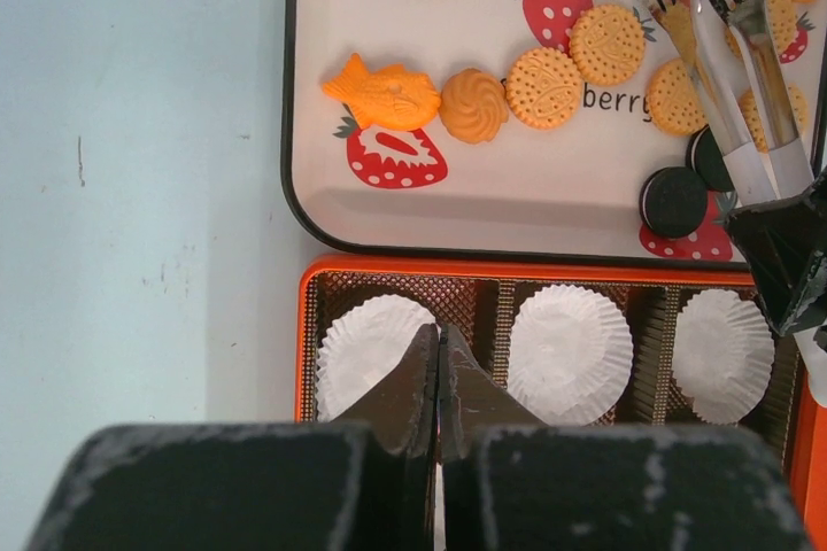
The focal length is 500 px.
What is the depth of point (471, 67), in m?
0.292
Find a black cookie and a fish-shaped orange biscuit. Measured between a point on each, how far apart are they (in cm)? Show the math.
Black cookie: at (673, 198), depth ≈ 31.8 cm
Fish-shaped orange biscuit: at (393, 100), depth ≈ 26.6 cm
Difference across the image ≈ 18.2 cm
Depth difference = 31.8 - 26.6 = 5.2 cm
Distance = √(difference across the image² + depth difference²) = √(18.2² + 5.2²) = 18.9 cm
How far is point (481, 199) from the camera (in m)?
0.303
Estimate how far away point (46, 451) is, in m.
0.269
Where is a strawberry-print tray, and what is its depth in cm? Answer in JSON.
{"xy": [528, 195], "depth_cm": 30.9}
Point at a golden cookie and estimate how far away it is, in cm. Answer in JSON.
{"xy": [605, 33], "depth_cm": 29.8}
